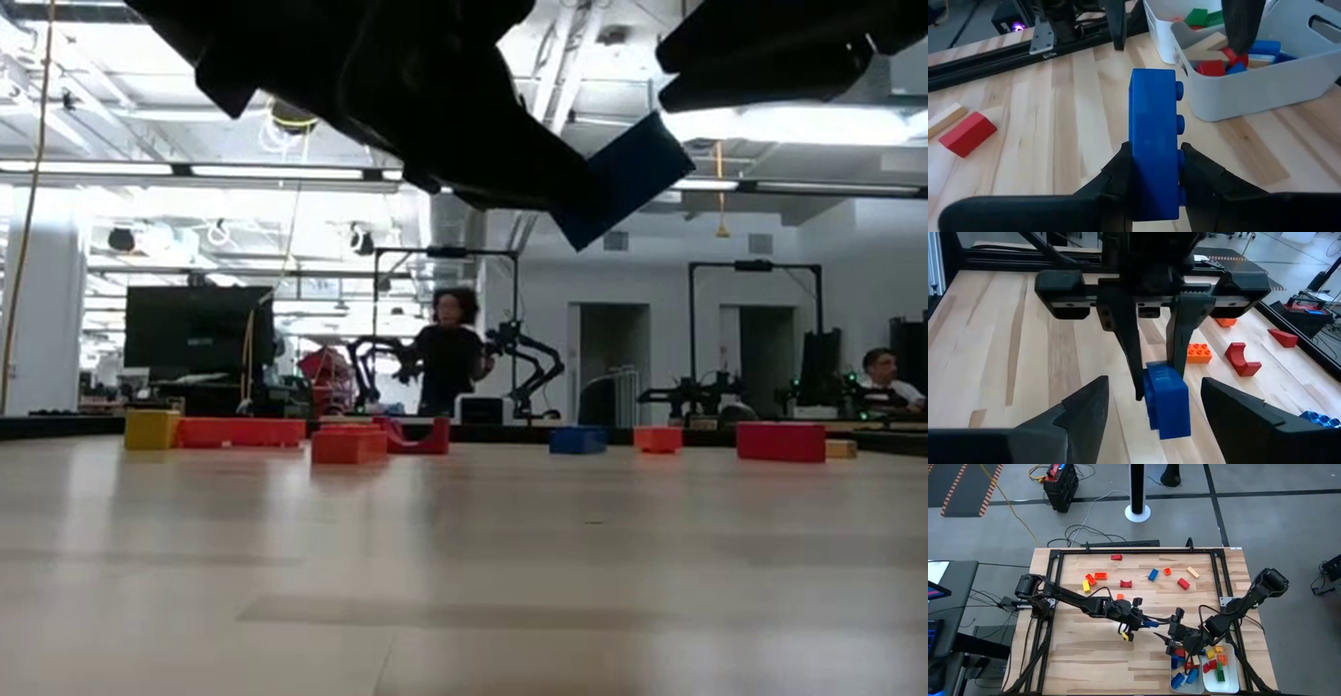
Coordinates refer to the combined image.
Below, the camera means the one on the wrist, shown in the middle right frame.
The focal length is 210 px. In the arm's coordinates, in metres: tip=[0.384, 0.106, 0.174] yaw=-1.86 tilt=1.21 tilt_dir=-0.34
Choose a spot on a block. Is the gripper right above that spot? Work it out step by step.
Block: at (1168, 400)
Going straight down, the gripper lands at: (1152, 403)
Offset right in the picture ≈ 0.010 m
Offset up in the picture ≈ 0.002 m
Picture right, in the arm's axes = (cos(yaw), sin(yaw)) = (cos(-1.86), sin(-1.86)) = (-0.285, -0.958)
Picture up, in the arm's axes = (-sin(yaw), cos(yaw)) = (0.958, -0.285)
Move = offset right × picture right + offset up × picture up = 0.010 × (-0.285, -0.958) + 0.002 × (0.958, -0.285) = (-0.001, -0.010) m
Goal = tip + move = (0.384, 0.106) + (-0.001, -0.010) = (0.383, 0.096) m
Length of the move = √((-0.001)² + (-0.010)²) = 0.010 m
Lined up (within 0.02 m)? 0.010 < 0.02, so yes
